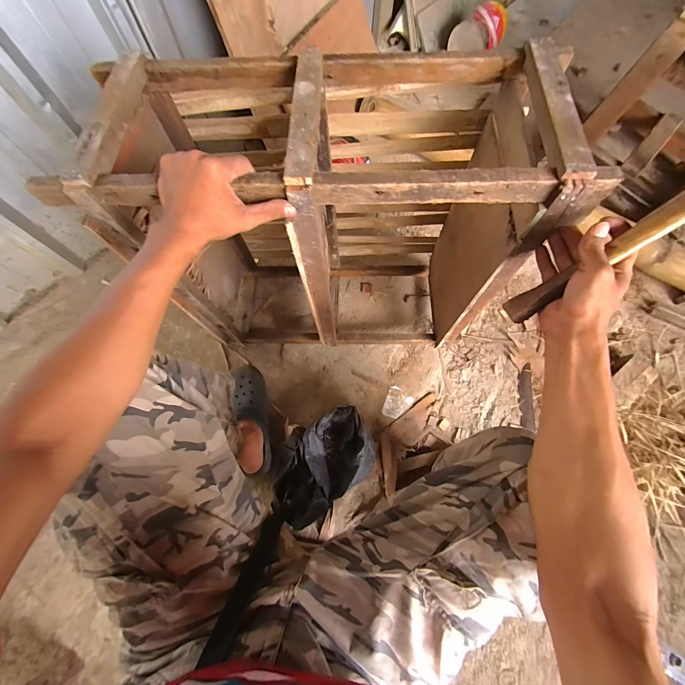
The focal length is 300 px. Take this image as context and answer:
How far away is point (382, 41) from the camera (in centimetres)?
122.1

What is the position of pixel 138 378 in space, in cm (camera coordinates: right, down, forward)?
(-20.8, 3.7, 30.2)

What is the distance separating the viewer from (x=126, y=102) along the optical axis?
0.402 meters

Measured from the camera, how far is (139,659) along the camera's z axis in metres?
0.339

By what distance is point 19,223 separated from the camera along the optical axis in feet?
2.487

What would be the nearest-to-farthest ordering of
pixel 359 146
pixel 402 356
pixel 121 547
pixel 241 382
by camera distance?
pixel 121 547 → pixel 359 146 → pixel 241 382 → pixel 402 356

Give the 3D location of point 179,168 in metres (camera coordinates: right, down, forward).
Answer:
(-0.173, -0.184, 0.313)

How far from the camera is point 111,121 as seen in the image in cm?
37.3

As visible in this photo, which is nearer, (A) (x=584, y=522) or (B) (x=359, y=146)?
(A) (x=584, y=522)

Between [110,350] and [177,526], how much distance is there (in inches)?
8.47

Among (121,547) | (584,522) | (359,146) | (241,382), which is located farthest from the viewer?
(241,382)

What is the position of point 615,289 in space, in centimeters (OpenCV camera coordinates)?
(27.7, -5.3, 30.1)

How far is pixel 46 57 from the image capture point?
65.2 centimetres

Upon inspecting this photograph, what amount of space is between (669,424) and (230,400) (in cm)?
108.3

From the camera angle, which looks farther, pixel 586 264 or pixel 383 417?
pixel 383 417

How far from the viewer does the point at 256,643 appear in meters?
0.325

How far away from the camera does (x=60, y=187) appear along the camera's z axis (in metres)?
0.343

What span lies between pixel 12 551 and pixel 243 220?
32.8 cm

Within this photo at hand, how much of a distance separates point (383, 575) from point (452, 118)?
0.697 meters

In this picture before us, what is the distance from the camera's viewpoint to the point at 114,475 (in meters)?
0.306

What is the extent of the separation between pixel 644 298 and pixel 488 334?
47.4 cm

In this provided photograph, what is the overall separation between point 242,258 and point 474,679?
3.759 feet

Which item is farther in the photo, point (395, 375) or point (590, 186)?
point (395, 375)
